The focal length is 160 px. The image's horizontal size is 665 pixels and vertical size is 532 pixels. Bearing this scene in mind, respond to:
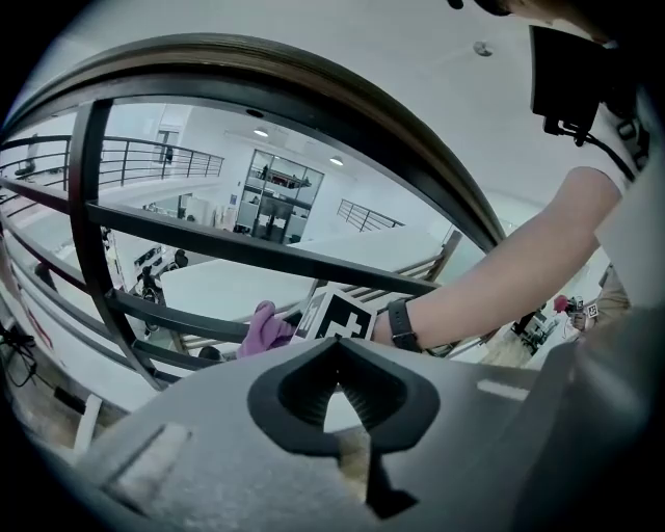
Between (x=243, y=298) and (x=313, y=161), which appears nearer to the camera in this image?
(x=243, y=298)

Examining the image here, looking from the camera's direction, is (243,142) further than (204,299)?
Yes

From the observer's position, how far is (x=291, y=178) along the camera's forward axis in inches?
262.74

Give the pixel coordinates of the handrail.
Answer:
(312, 98)

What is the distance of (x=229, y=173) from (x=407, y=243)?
293.78 inches

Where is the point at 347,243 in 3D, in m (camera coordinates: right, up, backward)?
(0.164, 0.227, -1.934)

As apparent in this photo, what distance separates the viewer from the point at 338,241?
1.893 metres

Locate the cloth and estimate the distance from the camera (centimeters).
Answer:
(265, 330), 24.2 centimeters

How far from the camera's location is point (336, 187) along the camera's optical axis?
23.539 feet

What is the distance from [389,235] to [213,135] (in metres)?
6.634

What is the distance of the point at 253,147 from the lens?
538.4cm

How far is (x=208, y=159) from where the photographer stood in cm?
407.8

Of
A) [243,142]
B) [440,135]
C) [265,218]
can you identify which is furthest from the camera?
[265,218]

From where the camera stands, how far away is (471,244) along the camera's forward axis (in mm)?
3362

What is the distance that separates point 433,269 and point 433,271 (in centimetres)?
3.6

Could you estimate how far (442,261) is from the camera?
2387mm

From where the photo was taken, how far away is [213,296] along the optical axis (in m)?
1.754

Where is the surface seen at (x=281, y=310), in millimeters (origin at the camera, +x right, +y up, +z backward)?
(-742, -674, -2067)

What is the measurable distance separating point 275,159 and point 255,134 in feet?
4.681
